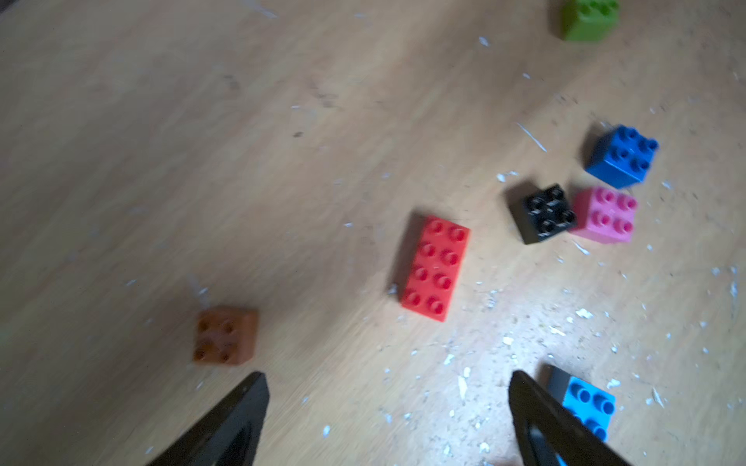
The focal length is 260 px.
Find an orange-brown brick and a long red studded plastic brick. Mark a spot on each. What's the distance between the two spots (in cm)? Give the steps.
Orange-brown brick: at (226, 326), depth: about 16.9 cm
Long red studded plastic brick: at (444, 240), depth: about 18.1 cm
Difference across the image: about 15.3 cm
Depth difference = 18.1 - 16.9 = 1.2 cm
Straight-line distance = sqrt(difference across the image^2 + depth difference^2) = sqrt(15.3^2 + 1.2^2) = 15.3 cm
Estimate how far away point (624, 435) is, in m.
0.188
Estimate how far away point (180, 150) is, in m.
0.202
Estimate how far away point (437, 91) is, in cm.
21.4
